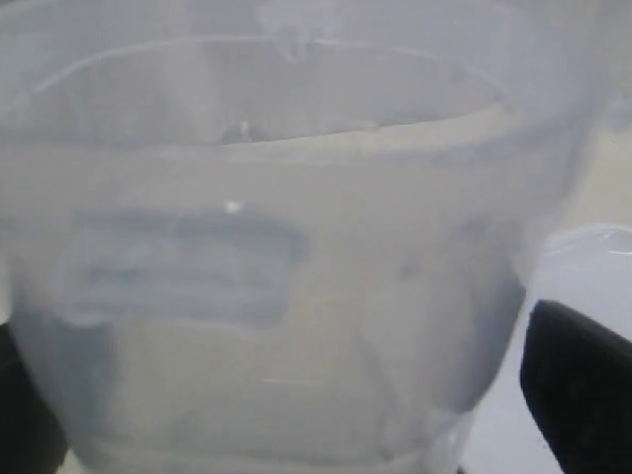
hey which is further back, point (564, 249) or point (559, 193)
point (559, 193)
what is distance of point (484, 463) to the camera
19.5 centimeters
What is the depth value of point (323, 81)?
41.7 centimeters
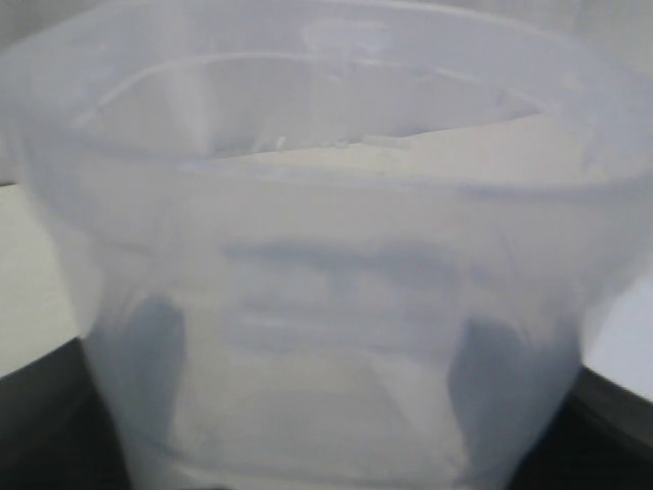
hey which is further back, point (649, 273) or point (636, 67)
point (636, 67)
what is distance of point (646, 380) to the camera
23.0 centimeters
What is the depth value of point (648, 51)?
52.0 centimeters
